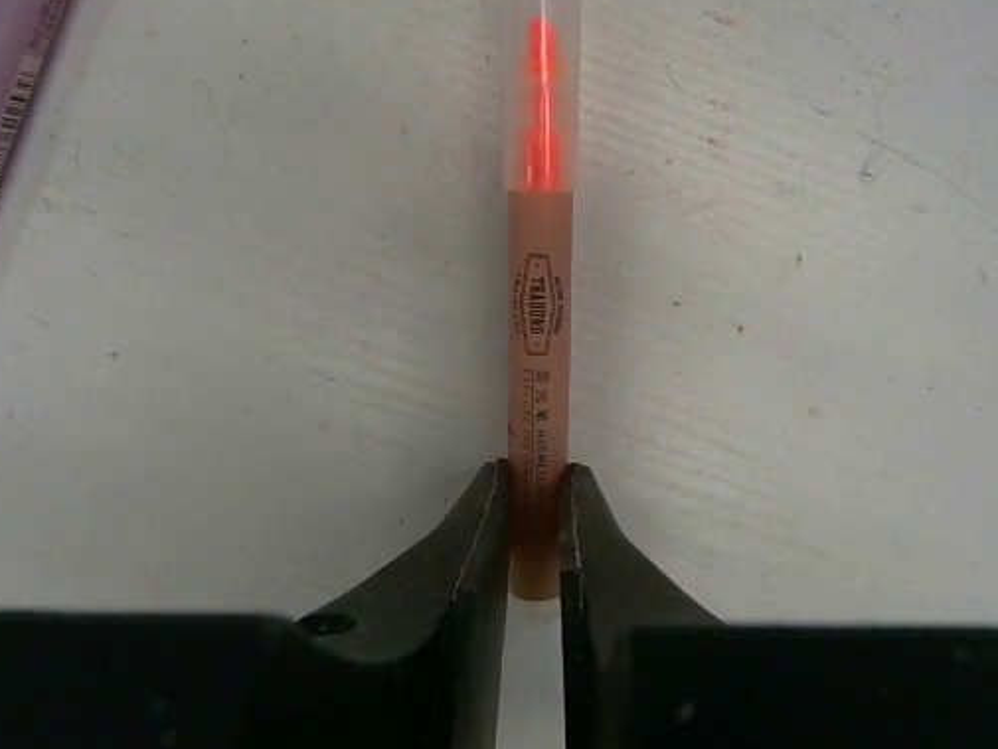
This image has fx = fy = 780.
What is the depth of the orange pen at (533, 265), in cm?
13.2
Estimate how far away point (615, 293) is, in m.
0.15
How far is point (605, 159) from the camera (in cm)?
14.5
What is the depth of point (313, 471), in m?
0.16
